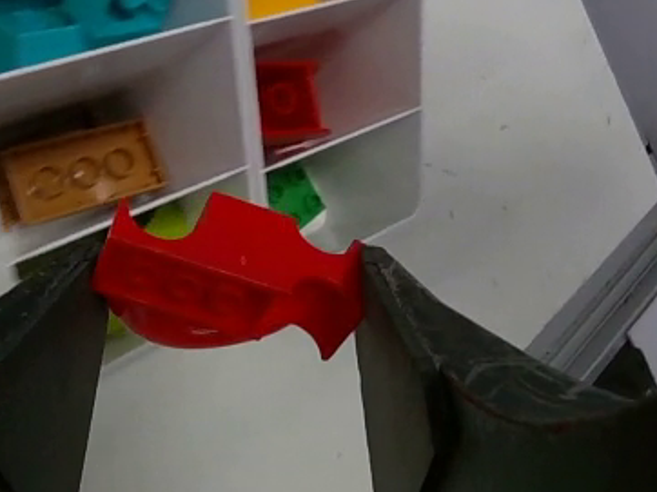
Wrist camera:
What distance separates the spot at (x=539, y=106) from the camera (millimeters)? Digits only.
521
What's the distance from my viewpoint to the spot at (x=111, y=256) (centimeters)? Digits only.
12
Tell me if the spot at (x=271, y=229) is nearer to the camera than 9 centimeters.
no
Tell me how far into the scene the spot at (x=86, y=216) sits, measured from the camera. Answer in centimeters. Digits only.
29
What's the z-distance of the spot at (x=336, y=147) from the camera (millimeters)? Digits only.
364
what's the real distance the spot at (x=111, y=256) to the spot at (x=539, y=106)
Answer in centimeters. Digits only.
45
